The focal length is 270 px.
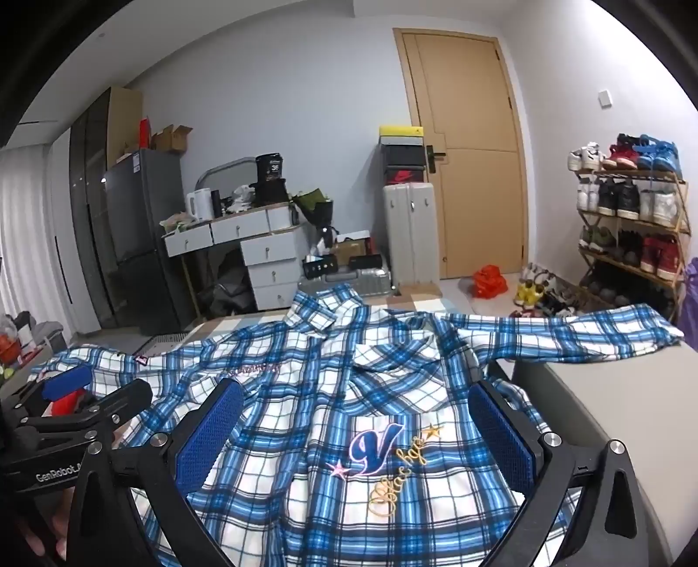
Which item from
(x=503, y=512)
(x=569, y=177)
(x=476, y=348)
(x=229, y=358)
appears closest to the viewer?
(x=503, y=512)

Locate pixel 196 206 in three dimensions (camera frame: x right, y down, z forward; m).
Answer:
(-0.966, -0.577, 1.321)

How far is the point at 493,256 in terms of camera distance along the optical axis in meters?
1.830

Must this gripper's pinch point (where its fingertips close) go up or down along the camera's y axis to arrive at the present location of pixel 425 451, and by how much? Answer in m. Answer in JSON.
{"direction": "down", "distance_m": 0.119}

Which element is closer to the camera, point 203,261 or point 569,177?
point 569,177

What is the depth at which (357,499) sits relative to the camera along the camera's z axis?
0.202 meters

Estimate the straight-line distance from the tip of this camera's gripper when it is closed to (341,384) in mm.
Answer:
250

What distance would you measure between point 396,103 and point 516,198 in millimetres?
1093

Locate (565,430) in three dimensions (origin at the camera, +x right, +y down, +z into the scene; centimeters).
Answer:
(23.7, 14.6, 21.3)

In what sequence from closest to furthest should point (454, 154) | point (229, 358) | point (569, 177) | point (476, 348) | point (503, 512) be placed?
point (503, 512)
point (476, 348)
point (229, 358)
point (569, 177)
point (454, 154)

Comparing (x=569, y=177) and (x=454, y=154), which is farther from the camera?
(x=454, y=154)

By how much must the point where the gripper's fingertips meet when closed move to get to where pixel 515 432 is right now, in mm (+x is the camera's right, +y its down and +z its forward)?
(50, 5, -61)

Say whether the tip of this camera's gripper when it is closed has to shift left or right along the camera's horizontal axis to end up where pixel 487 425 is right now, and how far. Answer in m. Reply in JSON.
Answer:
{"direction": "right", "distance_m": 0.048}

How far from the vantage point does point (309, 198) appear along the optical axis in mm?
1445

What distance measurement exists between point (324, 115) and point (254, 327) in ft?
5.320

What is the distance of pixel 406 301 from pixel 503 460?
565mm

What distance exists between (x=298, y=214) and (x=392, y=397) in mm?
1495

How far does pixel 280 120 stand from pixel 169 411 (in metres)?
1.878

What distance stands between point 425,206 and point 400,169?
26.2cm

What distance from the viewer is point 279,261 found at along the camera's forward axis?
1.474m

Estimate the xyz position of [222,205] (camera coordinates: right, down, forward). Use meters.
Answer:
(-0.819, -0.585, 1.390)

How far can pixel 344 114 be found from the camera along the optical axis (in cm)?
148.6

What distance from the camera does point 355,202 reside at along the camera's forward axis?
173.5 centimetres

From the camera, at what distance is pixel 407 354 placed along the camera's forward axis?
0.407 metres

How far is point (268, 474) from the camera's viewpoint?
23.2 centimetres

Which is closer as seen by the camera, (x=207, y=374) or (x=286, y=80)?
(x=207, y=374)

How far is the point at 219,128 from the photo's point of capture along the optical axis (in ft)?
4.890
